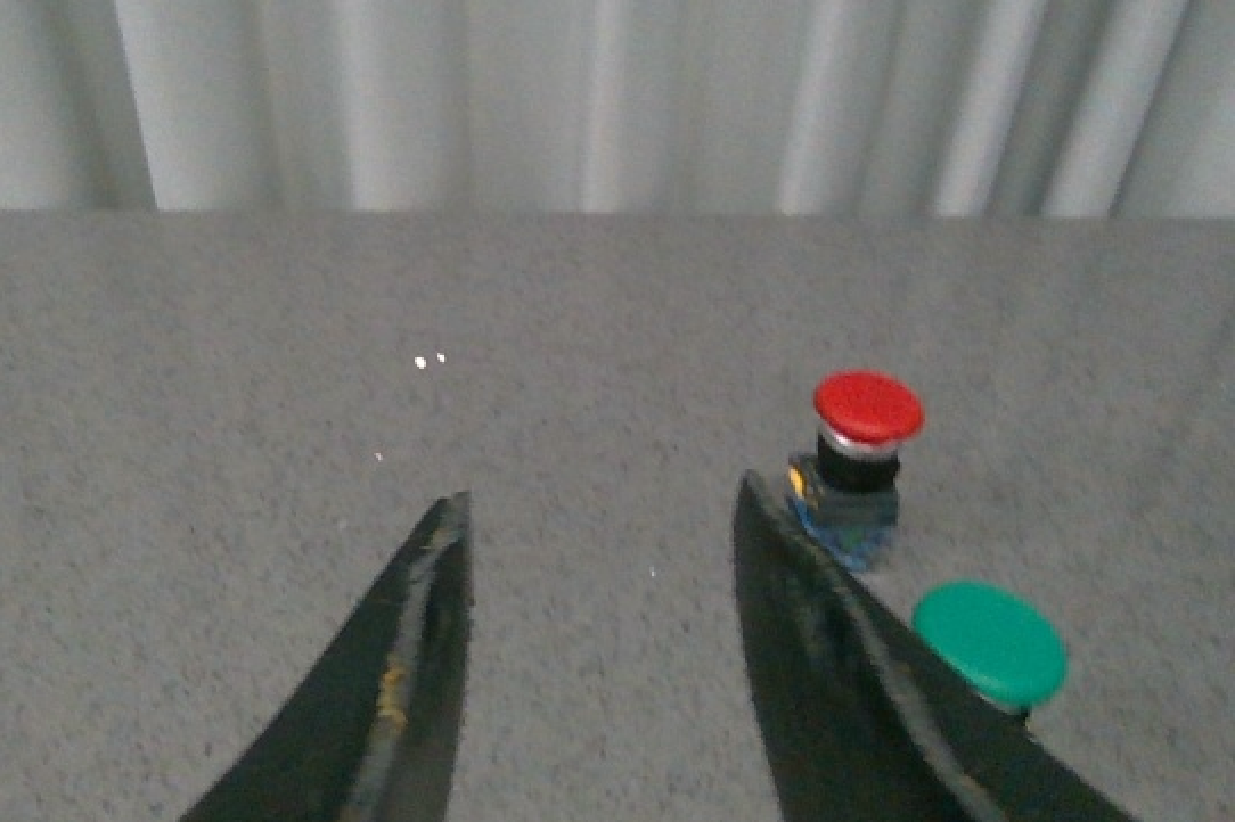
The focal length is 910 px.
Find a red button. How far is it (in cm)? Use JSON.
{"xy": [867, 406], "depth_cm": 32.9}
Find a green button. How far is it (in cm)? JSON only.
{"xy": [978, 627], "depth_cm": 24.2}
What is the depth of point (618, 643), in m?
0.331
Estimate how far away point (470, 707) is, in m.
0.308
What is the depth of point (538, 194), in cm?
65.9
